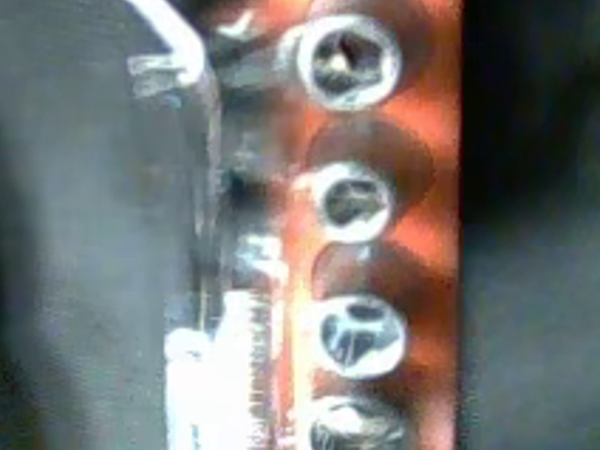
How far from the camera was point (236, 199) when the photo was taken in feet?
0.312

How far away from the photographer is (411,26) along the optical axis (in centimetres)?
8.3

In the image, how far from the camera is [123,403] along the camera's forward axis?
0.397 feet

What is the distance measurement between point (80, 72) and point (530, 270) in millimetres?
53

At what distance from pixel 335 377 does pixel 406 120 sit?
0.086 ft

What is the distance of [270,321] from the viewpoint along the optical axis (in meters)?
0.096

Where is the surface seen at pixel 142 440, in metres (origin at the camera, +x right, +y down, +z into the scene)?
(-0.021, 0.029, 0.123)

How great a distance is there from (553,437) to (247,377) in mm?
37

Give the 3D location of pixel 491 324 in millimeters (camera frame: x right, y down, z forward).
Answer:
(20, 11, 106)

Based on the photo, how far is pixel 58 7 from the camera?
0.324 ft

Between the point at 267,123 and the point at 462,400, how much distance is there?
0.042 m

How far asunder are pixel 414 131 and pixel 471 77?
12 millimetres

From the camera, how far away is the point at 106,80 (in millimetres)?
102

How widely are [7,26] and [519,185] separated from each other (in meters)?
0.058

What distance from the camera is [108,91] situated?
0.102 m

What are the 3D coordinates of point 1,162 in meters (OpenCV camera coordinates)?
(-0.037, -0.008, 0.109)

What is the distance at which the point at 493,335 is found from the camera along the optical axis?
10.7cm

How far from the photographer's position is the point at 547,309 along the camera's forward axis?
0.104 metres
